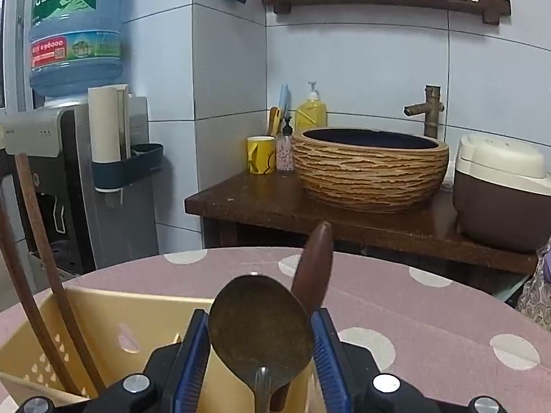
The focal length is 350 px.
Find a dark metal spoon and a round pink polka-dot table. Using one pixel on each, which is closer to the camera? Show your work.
Dark metal spoon: pixel (262, 328), depth ≈ 12.1 cm
Round pink polka-dot table: pixel (458, 317), depth ≈ 37.0 cm
Comparison: 12.1 < 37.0
Closer to the camera: dark metal spoon
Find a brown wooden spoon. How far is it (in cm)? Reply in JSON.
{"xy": [314, 261], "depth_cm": 14.3}
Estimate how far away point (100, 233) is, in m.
0.801
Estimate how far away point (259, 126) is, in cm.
110.8
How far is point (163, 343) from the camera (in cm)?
17.0
